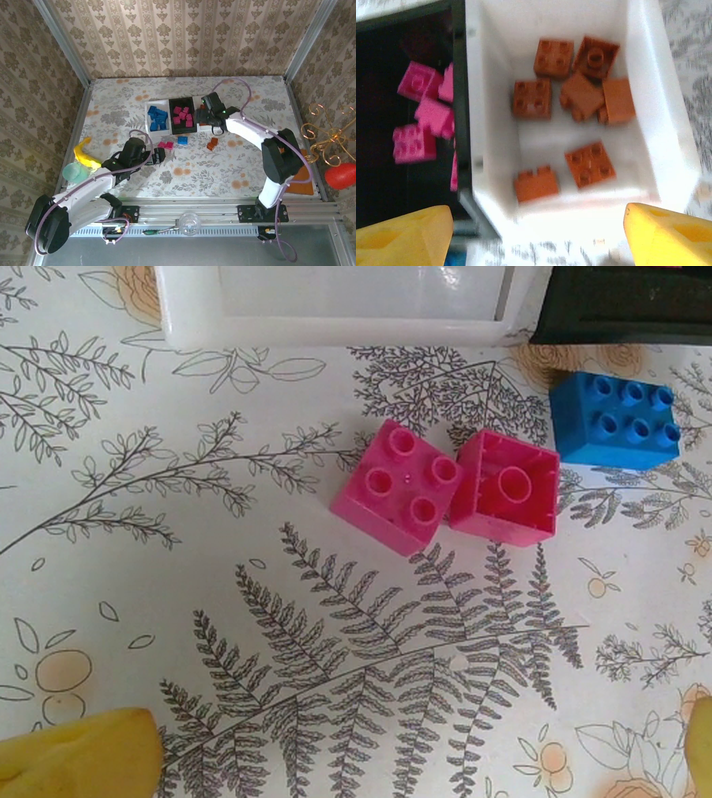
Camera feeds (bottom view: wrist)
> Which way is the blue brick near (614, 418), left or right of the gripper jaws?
Right
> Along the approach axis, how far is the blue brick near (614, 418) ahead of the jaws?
13.3 cm
